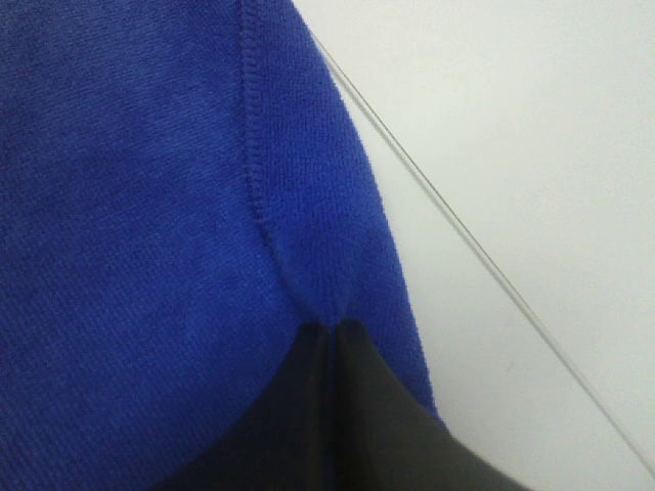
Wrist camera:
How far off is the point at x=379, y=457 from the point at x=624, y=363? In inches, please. about 5.9 in
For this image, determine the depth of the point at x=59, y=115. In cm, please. about 13.7 cm
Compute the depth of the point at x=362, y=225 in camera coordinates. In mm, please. about 145 mm
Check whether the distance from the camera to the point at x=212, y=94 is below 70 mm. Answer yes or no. no
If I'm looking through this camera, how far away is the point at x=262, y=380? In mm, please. about 132 mm
